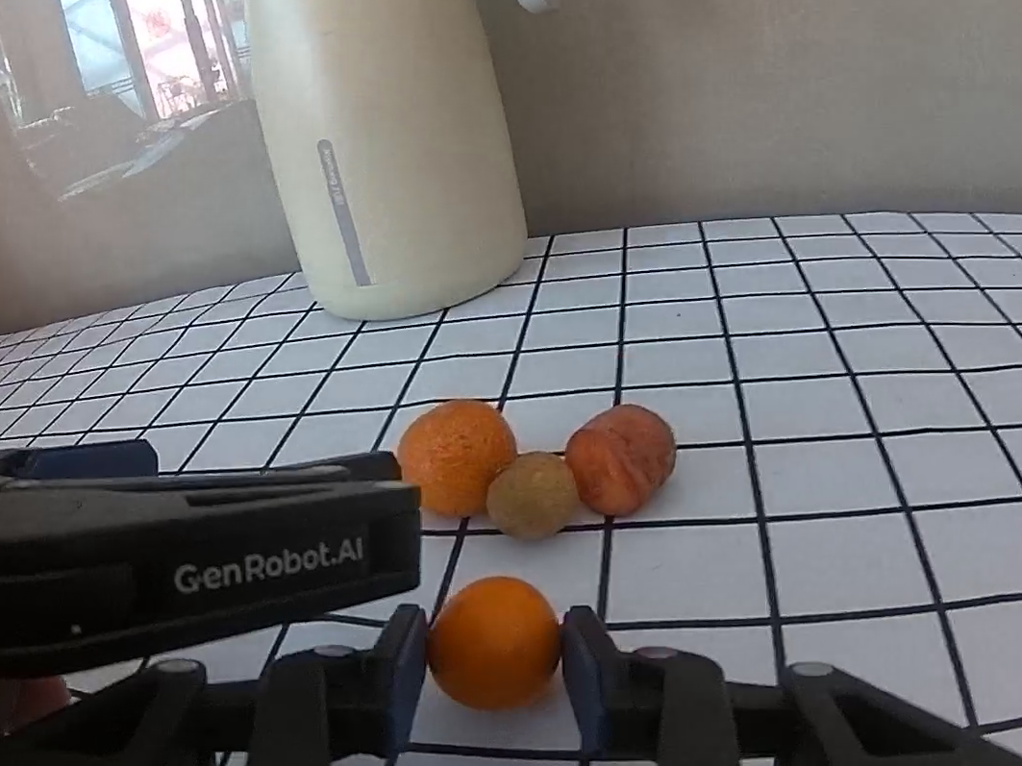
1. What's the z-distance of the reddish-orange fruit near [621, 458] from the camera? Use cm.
It's about 20.5 cm away.
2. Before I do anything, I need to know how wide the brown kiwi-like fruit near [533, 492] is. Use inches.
About 1.1 in.
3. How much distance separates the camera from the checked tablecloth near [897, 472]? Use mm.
That's 206 mm.
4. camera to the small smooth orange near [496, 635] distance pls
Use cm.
The small smooth orange near [496, 635] sits about 13.1 cm away.
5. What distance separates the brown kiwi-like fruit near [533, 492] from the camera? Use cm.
The brown kiwi-like fruit near [533, 492] sits about 20.7 cm away.
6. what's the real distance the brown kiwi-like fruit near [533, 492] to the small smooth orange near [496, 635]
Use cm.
About 8.0 cm, straight-line.
